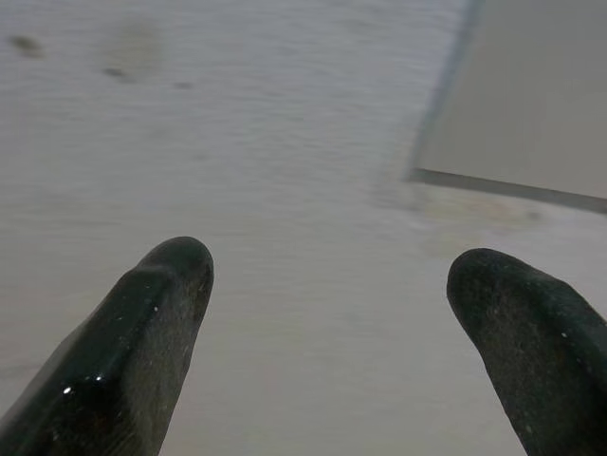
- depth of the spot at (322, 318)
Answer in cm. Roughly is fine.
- Relative to the camera, the spot at (322, 318) sits at a depth of 25 cm.
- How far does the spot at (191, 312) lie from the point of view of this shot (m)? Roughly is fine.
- In camera coordinates, the spot at (191, 312) has a depth of 0.09 m.
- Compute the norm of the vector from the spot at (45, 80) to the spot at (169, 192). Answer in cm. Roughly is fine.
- distance from the spot at (45, 80) to the spot at (169, 192) is roughly 7 cm
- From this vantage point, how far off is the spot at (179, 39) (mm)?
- The spot at (179, 39) sits 164 mm from the camera.
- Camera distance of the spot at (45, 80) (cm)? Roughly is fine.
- Measured from the camera, the spot at (45, 80) is 16 cm away.
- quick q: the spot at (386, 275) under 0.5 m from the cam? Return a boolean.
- True
